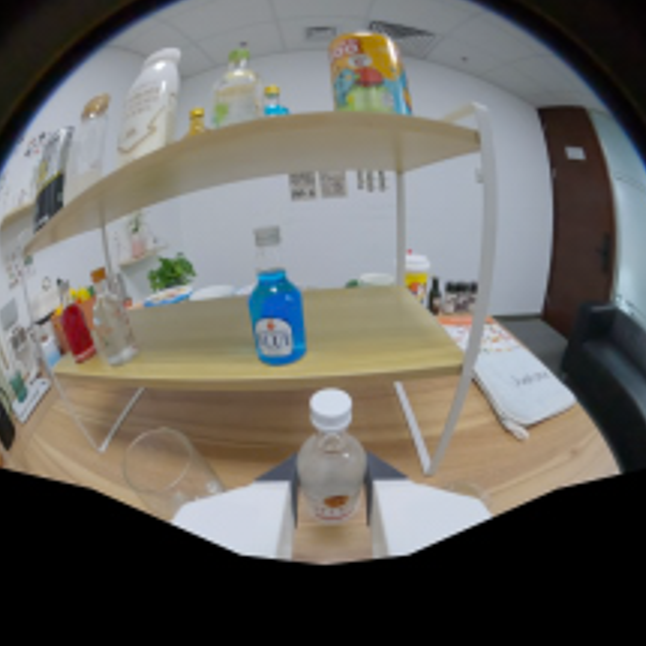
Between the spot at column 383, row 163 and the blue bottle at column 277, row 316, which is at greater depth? the spot at column 383, row 163
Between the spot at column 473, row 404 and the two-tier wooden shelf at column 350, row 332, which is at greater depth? the spot at column 473, row 404
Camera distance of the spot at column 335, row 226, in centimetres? ~187.7 cm
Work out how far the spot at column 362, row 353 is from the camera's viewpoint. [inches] ~8.1 in
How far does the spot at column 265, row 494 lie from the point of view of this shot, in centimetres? ~8.3 cm
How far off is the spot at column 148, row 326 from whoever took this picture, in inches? ~11.4 in
